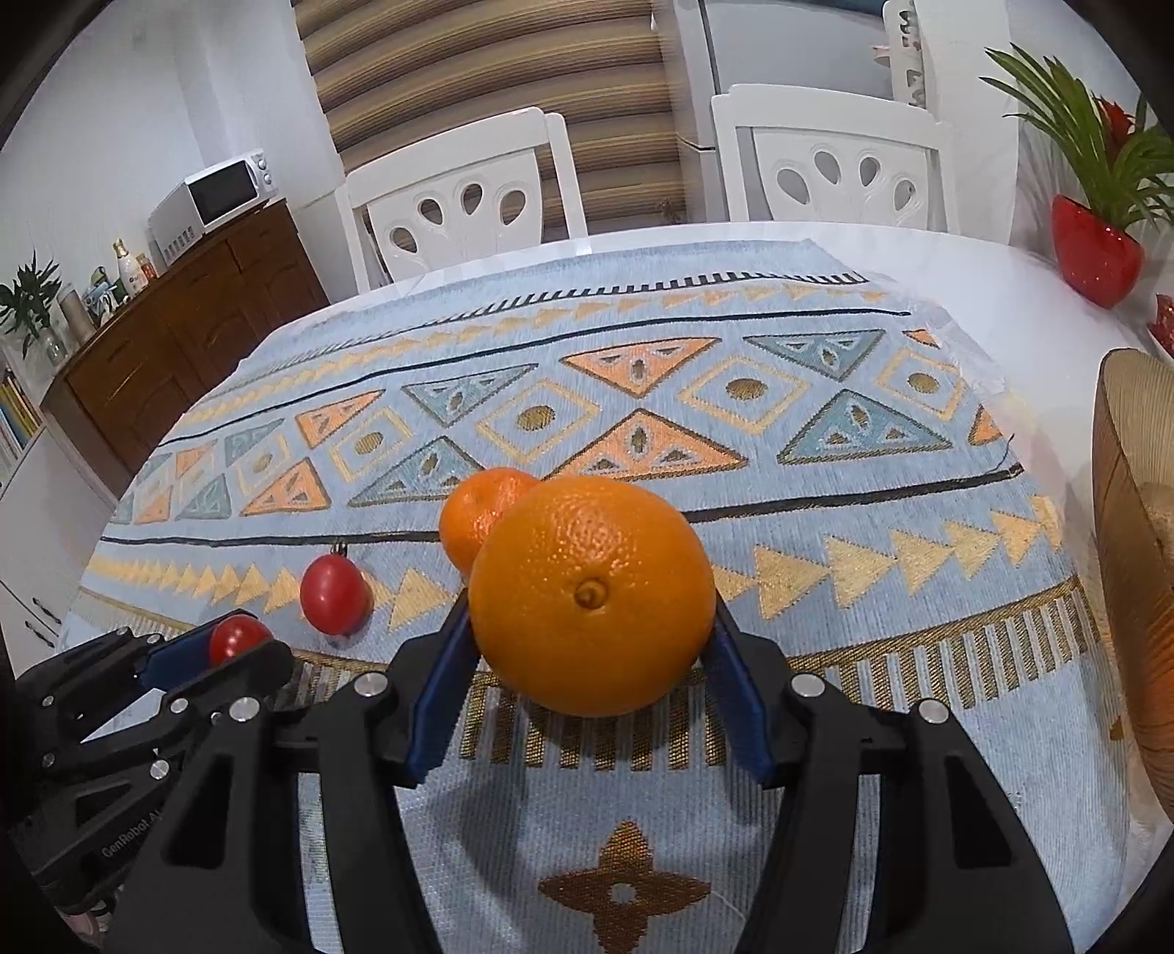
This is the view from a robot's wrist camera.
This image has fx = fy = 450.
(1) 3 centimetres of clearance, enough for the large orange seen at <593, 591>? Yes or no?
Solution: no
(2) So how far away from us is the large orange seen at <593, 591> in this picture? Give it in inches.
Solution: 3.6 inches
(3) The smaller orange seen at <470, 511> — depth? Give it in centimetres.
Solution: 14.7 centimetres
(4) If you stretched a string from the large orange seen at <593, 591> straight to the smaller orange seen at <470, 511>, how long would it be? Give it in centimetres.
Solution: 6.9 centimetres
